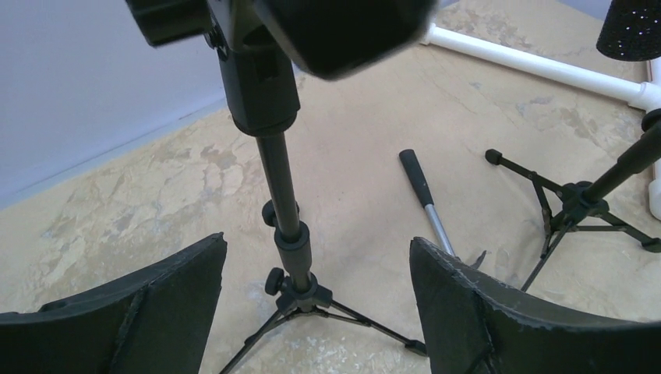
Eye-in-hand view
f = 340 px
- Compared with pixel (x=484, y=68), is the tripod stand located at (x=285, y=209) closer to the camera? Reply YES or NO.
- YES
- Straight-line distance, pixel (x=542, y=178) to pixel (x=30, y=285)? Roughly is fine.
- 52 cm
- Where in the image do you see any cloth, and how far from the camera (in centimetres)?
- not in frame
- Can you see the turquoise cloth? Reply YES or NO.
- NO
